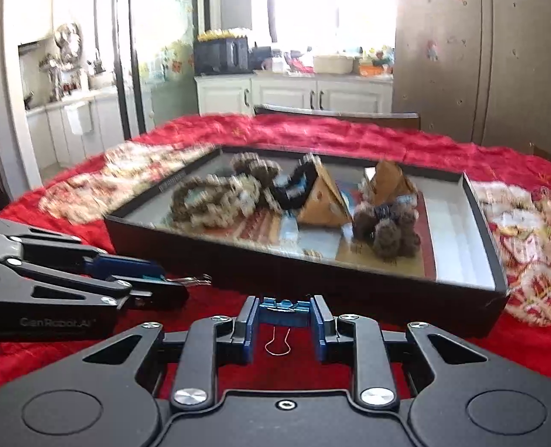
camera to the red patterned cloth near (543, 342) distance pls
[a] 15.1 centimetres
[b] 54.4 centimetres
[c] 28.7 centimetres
[a]
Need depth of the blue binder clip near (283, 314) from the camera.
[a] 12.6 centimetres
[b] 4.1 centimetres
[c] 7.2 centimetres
[a]
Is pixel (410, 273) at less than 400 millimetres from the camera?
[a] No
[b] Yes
[b]
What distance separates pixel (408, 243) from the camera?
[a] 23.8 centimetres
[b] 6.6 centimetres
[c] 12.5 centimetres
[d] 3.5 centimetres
[a]
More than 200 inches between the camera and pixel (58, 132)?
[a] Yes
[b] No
[b]
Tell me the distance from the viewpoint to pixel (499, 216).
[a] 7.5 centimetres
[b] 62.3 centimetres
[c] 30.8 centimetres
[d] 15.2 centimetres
[c]
